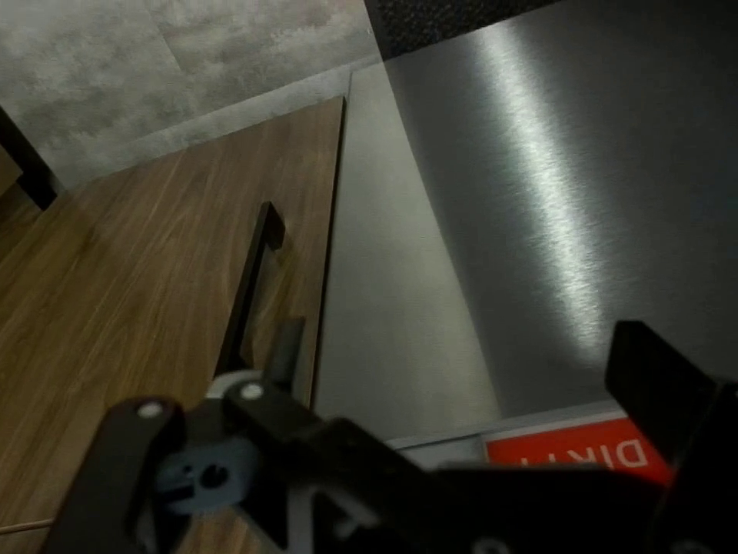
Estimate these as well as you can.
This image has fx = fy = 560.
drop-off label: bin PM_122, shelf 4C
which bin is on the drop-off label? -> PM_122
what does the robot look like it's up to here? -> Possibly reaching for a handle; not certain from one frame
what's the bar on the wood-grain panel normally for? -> Pulling the panel open
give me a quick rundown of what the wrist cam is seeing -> A wood-grain panel with a black bar handle sits next to a brushed metal surface, with a grey mottled surface beyond them. Dark gripper parts fill the bottom of the frame, and a red label with white lettering is partly hidden behind them.
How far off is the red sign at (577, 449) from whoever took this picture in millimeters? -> 256
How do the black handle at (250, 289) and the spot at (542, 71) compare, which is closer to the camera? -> black handle at (250, 289)
